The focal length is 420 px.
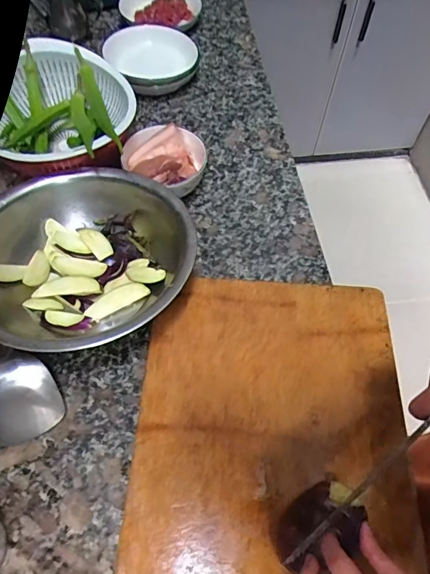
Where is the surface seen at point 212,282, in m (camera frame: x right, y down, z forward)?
(-0.003, -0.006, 0.548)

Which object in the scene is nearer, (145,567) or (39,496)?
(145,567)

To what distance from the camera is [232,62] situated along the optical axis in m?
0.82

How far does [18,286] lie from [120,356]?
15.6cm

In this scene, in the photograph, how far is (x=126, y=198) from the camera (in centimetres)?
56.9

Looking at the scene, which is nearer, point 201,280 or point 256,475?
point 256,475

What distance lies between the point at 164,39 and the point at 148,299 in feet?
1.73

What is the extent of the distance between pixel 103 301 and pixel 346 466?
342mm

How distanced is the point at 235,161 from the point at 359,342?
0.36m

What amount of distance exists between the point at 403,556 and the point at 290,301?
0.948 ft

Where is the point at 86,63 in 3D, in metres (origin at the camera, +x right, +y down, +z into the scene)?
(-0.201, -0.348, 0.653)

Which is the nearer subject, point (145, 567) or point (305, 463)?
point (145, 567)

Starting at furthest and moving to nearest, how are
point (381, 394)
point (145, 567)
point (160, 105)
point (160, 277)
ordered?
point (160, 105)
point (160, 277)
point (381, 394)
point (145, 567)

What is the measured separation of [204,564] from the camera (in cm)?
39.6

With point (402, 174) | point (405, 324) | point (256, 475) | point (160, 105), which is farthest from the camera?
point (402, 174)

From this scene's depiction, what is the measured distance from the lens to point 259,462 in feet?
1.45

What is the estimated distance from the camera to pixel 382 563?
1.118ft

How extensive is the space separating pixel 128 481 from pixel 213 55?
76.9cm

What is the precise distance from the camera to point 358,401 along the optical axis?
0.47 m

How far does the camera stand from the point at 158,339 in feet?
1.66

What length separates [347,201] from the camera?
1.76 m

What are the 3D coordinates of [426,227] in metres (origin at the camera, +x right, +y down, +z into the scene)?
(0.816, -0.228, 1.612)

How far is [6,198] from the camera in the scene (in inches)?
21.14
